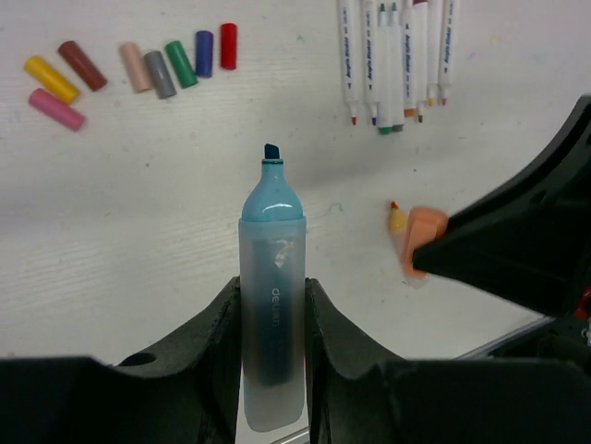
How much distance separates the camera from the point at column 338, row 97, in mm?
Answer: 320 mm.
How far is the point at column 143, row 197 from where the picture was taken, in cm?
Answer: 27.0 cm.
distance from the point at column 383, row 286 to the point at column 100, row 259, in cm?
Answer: 26.8 cm.
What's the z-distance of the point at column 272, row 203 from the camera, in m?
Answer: 0.119 m.
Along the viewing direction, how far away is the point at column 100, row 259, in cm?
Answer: 26.5 cm.
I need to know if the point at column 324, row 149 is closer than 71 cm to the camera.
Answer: Yes.
